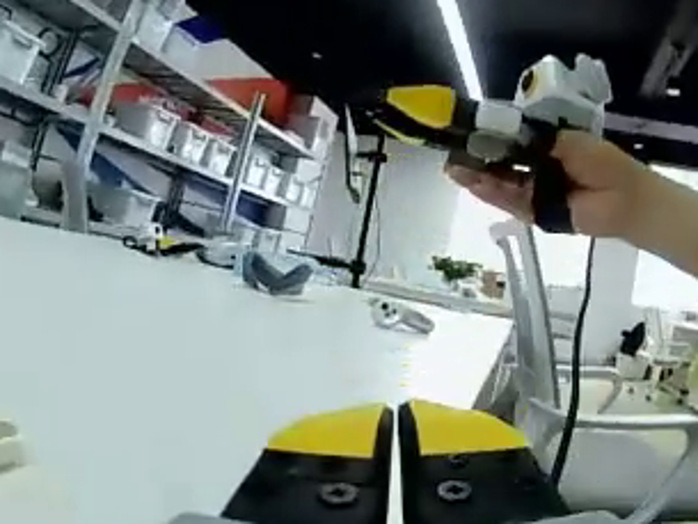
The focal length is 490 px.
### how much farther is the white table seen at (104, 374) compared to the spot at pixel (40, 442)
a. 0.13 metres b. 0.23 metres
a

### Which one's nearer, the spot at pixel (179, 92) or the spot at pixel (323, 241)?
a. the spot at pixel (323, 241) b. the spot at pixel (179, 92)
b

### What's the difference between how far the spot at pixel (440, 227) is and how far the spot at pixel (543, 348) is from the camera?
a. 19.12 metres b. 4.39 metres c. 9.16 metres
b

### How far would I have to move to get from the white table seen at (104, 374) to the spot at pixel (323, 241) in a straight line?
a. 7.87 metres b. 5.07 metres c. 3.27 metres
b

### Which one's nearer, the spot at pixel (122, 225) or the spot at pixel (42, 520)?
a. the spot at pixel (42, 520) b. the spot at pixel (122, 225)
a

